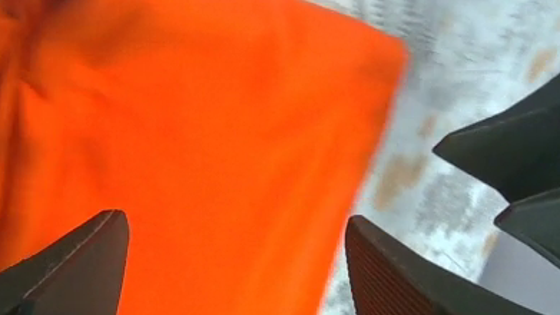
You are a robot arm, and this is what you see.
(1) In this wrist-cam shot, is the cloth located at (205,102) on the left or the right side of the fingers?
Solution: left
(2) Along the line the hand is pointing, how far ahead of the fingertips does the cloth located at (205,102) lie, in cm?
Solution: 7.0
